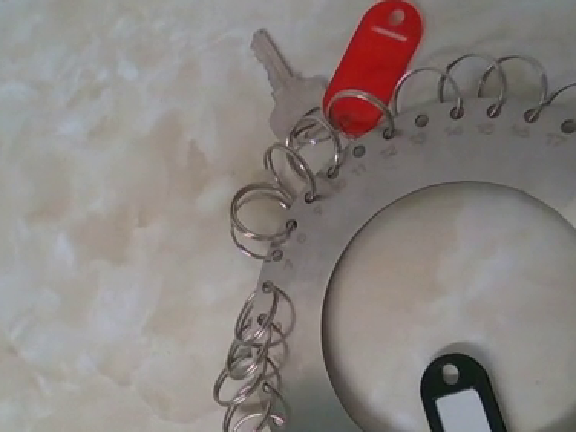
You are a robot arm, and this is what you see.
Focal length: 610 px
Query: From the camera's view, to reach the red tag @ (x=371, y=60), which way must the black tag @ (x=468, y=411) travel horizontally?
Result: Left.
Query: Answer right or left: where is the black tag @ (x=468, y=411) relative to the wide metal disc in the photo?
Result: Right.
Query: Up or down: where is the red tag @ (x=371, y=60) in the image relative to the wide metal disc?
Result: Up.
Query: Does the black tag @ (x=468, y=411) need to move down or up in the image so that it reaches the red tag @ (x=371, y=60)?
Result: Up.
